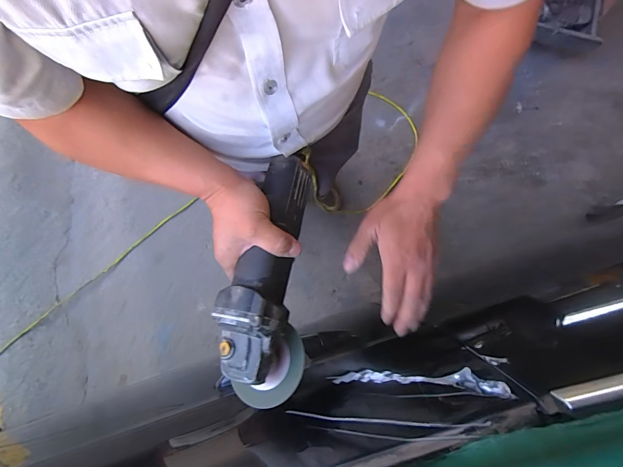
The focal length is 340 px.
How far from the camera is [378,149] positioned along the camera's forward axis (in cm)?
143.6

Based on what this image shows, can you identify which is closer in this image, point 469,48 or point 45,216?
point 469,48

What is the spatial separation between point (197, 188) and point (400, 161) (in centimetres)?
118.2

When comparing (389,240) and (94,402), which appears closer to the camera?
(389,240)

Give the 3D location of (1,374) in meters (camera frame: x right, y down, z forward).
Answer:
(-1.143, 0.519, 1.222)

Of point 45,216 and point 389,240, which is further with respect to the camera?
point 45,216

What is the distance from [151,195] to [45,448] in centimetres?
92.5

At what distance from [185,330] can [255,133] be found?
1.102 metres

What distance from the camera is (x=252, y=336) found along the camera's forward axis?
344 millimetres

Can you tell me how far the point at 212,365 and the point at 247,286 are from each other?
102.7cm

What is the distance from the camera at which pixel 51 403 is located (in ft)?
3.959

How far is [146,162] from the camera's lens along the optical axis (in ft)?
1.118

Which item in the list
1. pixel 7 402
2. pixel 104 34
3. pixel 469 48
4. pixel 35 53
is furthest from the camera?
pixel 7 402

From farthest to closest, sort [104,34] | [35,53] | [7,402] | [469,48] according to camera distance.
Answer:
[7,402]
[469,48]
[35,53]
[104,34]

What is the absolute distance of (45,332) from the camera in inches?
50.32

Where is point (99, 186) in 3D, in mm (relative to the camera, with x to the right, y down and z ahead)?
(-878, -197, 1370)

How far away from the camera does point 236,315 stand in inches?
13.00

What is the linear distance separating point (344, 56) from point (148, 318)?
1.272 m

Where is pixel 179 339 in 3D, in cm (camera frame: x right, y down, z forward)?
(-48.9, 39.3, 125.0)

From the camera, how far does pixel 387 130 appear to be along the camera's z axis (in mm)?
1436

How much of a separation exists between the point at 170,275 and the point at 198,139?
1055 millimetres

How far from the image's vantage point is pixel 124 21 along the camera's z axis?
201mm

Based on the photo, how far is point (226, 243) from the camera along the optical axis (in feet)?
1.185
